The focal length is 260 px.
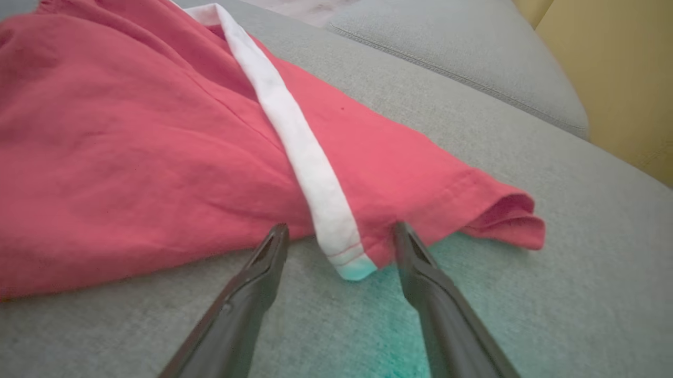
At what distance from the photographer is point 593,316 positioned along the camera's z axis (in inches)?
4.93

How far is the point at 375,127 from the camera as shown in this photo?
15.2 centimetres

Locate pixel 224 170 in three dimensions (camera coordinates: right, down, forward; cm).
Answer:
(-4.4, -1.6, 10.2)

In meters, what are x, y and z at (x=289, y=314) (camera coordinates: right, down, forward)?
(-0.018, 0.040, 0.098)

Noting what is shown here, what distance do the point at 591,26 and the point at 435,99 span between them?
0.813 metres

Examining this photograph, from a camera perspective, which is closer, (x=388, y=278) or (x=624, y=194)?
(x=388, y=278)

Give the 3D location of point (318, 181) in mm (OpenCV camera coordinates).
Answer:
(-8, -12, 109)

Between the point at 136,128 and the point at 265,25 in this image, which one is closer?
the point at 136,128

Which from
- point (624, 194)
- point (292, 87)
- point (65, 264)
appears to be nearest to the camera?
point (65, 264)

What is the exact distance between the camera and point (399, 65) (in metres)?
0.273

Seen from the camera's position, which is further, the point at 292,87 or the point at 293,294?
the point at 292,87

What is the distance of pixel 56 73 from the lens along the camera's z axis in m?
0.106

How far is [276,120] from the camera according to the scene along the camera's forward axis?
0.122 meters

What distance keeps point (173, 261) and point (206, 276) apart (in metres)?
0.013

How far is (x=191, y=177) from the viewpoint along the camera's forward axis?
0.099 m

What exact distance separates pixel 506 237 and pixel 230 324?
133 millimetres

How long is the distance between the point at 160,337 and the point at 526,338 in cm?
14.7

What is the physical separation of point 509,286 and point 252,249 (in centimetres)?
12.3

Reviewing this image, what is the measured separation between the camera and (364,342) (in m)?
0.098

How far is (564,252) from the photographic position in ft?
0.480

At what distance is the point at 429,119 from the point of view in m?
0.200

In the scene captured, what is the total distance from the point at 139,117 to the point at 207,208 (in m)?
0.050

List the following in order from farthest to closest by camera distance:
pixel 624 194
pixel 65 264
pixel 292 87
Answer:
pixel 624 194 → pixel 292 87 → pixel 65 264
